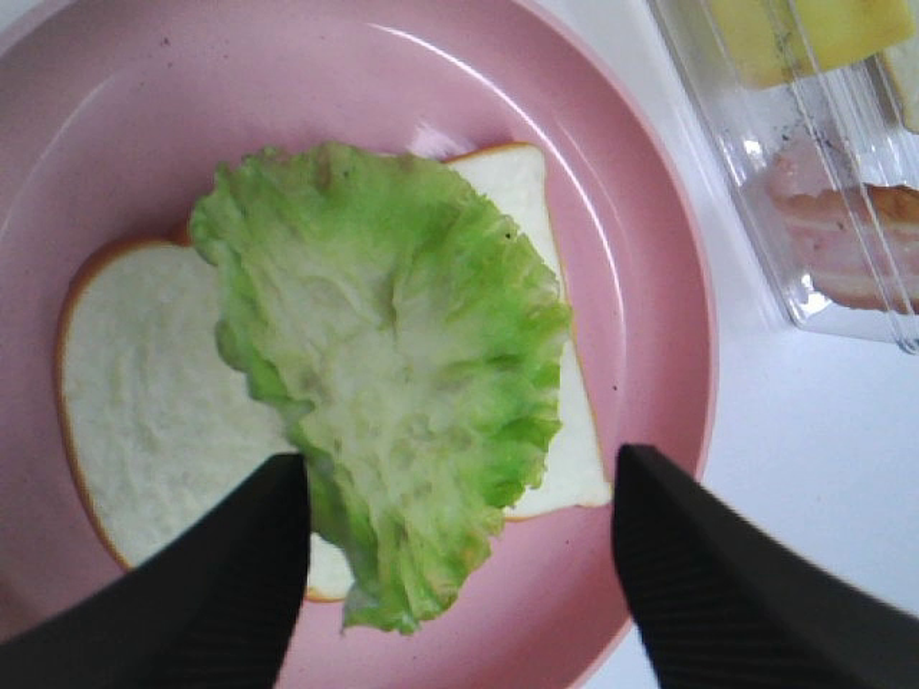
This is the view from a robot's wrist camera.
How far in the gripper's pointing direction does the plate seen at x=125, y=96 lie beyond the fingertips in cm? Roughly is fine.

About 7 cm

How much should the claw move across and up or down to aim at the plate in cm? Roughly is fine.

Left by 8 cm; up by 6 cm

